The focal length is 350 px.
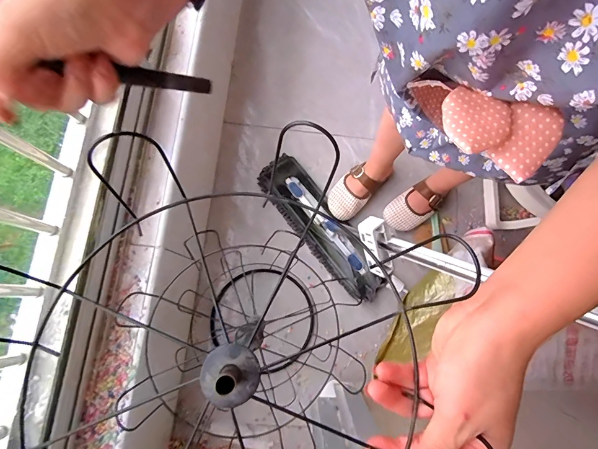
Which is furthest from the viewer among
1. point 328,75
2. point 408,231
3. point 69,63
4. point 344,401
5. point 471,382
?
point 328,75

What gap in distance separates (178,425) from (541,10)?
1006mm

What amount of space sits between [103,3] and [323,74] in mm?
936

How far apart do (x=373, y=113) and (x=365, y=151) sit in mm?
133

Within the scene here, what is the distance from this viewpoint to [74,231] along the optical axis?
72.2 cm

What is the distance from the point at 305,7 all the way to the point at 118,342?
1.050 metres

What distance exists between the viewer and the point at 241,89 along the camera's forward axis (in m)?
1.068

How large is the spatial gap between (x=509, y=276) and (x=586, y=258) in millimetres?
42

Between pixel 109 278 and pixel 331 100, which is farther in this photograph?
pixel 331 100

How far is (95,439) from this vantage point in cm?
62.2

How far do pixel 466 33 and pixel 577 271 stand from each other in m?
0.160

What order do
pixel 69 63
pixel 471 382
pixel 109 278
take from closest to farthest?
pixel 471 382 < pixel 69 63 < pixel 109 278

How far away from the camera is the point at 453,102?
0.922 feet

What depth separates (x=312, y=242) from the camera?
94.9 centimetres

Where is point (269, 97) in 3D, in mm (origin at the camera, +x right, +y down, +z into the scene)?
(-83, -380, 1068)

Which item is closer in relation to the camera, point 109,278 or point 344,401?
point 344,401

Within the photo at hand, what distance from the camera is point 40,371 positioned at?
677 millimetres

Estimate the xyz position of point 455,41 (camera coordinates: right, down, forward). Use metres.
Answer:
(0.105, -0.121, 0.223)

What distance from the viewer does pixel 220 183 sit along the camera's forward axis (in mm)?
1000

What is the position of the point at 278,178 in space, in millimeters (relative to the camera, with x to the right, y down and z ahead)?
(-50, -126, 968)

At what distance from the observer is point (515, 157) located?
0.262 metres

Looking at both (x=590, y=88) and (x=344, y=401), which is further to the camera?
(x=344, y=401)

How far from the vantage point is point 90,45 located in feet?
0.789
